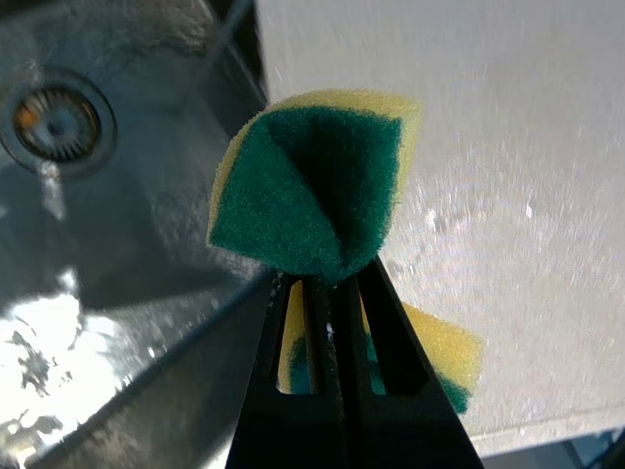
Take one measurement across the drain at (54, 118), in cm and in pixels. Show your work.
True size ≈ 11.9 cm
Edge pixels: (52, 174), (57, 68)
Size in pixels = sqrt((57 - 52)^2 + (174 - 68)^2) = 106 px
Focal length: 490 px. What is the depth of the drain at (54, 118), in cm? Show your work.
Depth = focal length * true size / size in pixels = 490 * 11.9 / 106 = 55.0 cm
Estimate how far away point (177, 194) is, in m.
0.578
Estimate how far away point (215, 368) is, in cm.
53.4
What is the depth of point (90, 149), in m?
0.540
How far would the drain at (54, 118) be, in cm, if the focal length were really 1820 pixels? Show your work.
Depth = focal length * true size / size in pixels = 1820 * 11.9 / 106 = 204.3 cm
